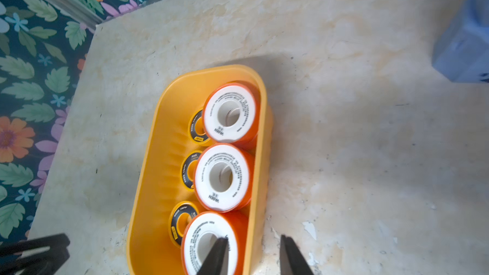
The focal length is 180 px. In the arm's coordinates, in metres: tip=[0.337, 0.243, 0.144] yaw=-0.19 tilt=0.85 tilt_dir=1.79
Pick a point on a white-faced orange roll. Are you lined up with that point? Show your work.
White-faced orange roll: pixel (222, 182)
Spot straight below the gripper: (295, 223)
Error right in the picture ≈ -0.072 m
Error up in the picture ≈ 0.043 m
Picture right, in the arm's axes = (cos(yaw), sin(yaw)) = (cos(-0.19), sin(-0.19)) = (0.982, -0.189)
Picture up, in the arm's axes = (-sin(yaw), cos(yaw)) = (0.189, 0.982)
Move = error right · picture right + error up · picture up = -0.072 · (0.982, -0.189) + 0.043 · (0.189, 0.982) = (-0.063, 0.056) m
Target = tip + move = (0.337, 0.243) + (-0.063, 0.056) = (0.274, 0.299) m
Length of the move = √((-0.063)² + 0.056²) = 0.084 m
Lined up (within 0.02 m)? 0.084 ≥ 0.02, so no
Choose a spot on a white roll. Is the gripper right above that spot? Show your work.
White roll: pixel (230, 109)
Spot straight below the gripper: (295, 223)
Error right in the picture ≈ -0.064 m
Error up in the picture ≈ 0.126 m
Picture right, in the arm's axes = (cos(yaw), sin(yaw)) = (cos(-0.19), sin(-0.19)) = (0.982, -0.189)
Picture up, in the arm's axes = (-sin(yaw), cos(yaw)) = (0.189, 0.982)
Move = error right · picture right + error up · picture up = -0.064 · (0.982, -0.189) + 0.126 · (0.189, 0.982) = (-0.039, 0.136) m
Target = tip + move = (0.337, 0.243) + (-0.039, 0.136) = (0.298, 0.379) m
Length of the move = √((-0.039)² + 0.136²) = 0.141 m
Lined up (within 0.02 m)? 0.141 ≥ 0.02, so no
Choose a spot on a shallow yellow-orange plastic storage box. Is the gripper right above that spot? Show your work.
Shallow yellow-orange plastic storage box: pixel (153, 254)
Spot straight below the gripper: (295, 223)
Error right in the picture ≈ -0.169 m
Error up in the picture ≈ -0.038 m
Picture right, in the arm's axes = (cos(yaw), sin(yaw)) = (cos(-0.19), sin(-0.19)) = (0.982, -0.189)
Picture up, in the arm's axes = (-sin(yaw), cos(yaw)) = (0.189, 0.982)
Move = error right · picture right + error up · picture up = -0.169 · (0.982, -0.189) + (-0.038) · (0.189, 0.982) = (-0.173, -0.005) m
Target = tip + move = (0.337, 0.243) + (-0.173, -0.005) = (0.164, 0.238) m
Length of the move = √((-0.173)² + (-0.005)²) = 0.173 m
Lined up (within 0.02 m)? 0.173 ≥ 0.02, so no
